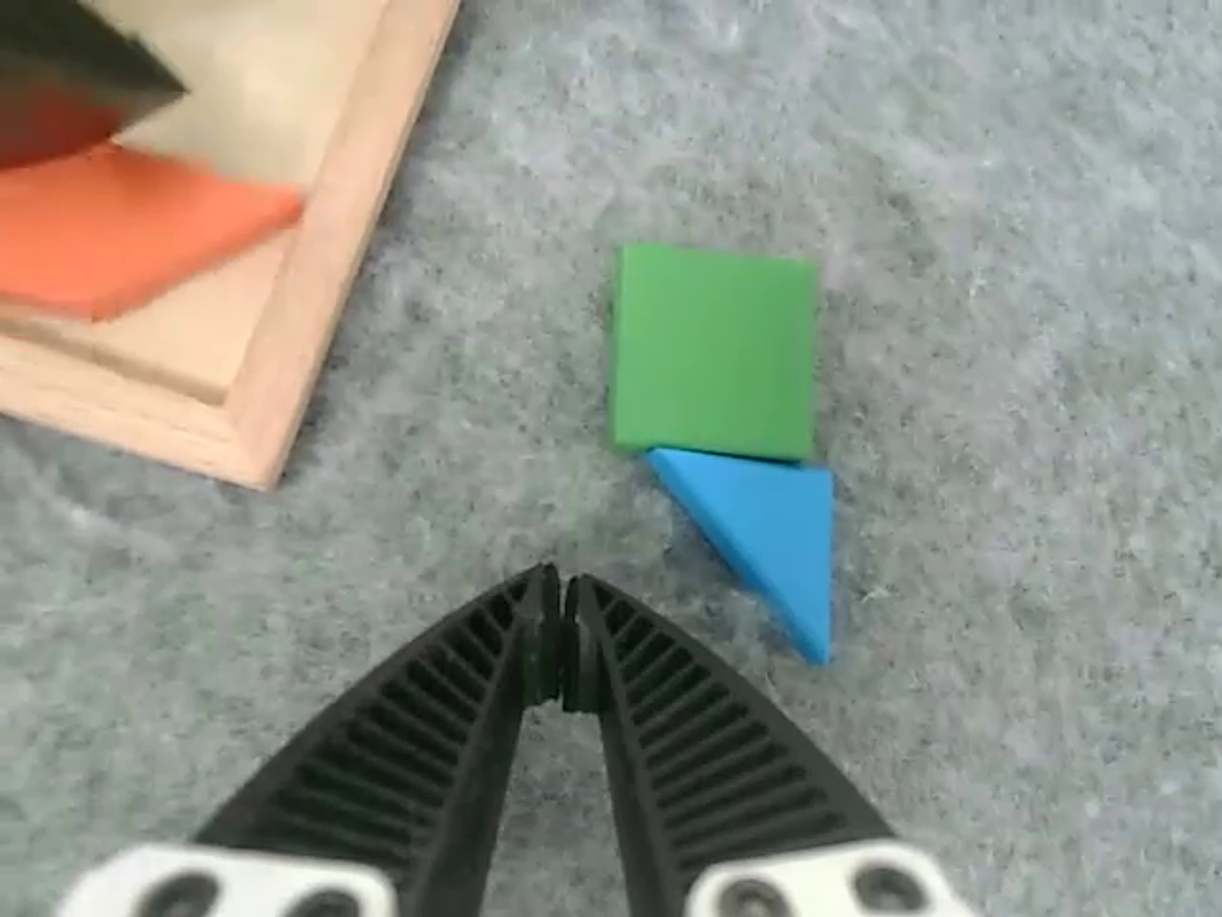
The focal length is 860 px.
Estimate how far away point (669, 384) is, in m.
0.15
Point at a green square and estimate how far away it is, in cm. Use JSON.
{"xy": [713, 352], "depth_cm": 15.1}
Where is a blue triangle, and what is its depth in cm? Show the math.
Position in the image: (764, 535)
Endpoints: (727, 564), (832, 478)
Span in the image = sqrt((832 - 727)**2 + (564 - 478)**2) = 136 px
True span ~ 2.5 cm
Distance = focal length * true span / span in the image = 860 * 2.5 / 136 = 15.8 cm
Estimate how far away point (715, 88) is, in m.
0.17
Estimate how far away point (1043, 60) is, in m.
0.20
